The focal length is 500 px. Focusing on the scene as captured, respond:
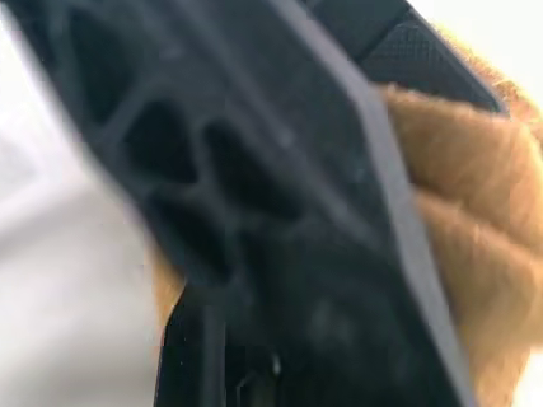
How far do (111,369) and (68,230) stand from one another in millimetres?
34

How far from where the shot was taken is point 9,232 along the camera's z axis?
4.47 inches

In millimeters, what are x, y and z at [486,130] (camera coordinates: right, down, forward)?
(28, -10, 67)

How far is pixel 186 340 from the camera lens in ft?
0.207

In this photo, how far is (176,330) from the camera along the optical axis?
6.5 cm

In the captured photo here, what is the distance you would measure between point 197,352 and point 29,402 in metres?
0.062

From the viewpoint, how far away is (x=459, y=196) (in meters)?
0.065

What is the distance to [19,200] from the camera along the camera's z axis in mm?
116

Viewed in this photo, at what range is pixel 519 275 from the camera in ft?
0.204

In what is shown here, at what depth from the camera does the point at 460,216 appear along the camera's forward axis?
0.209 ft

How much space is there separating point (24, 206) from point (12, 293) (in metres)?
0.021

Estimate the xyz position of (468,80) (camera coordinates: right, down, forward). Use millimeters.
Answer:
(30, -19, 79)

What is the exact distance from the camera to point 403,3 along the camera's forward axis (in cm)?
8.3

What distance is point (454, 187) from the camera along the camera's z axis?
0.215 ft

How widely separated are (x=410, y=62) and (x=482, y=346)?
44 millimetres

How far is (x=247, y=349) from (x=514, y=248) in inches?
1.36

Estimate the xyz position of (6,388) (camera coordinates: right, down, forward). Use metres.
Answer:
(-0.055, 0.039, 0.101)
